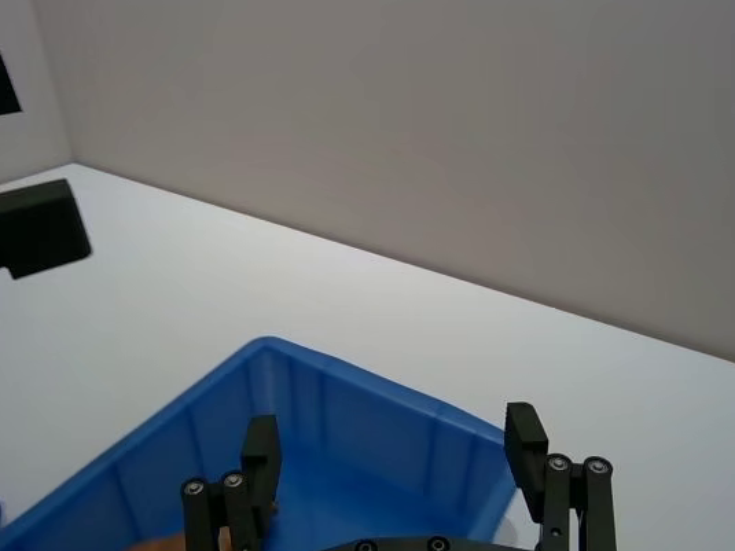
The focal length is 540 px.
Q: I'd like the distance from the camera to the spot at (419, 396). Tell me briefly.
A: Roughly 301 mm from the viewpoint.
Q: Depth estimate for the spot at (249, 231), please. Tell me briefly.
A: 623 mm.
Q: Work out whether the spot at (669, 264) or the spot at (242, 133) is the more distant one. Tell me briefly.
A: The farther one is the spot at (242, 133).
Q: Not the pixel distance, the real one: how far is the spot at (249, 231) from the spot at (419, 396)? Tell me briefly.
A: It comes to 380 mm.
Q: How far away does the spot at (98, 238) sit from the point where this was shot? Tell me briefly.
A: Depth: 601 mm.
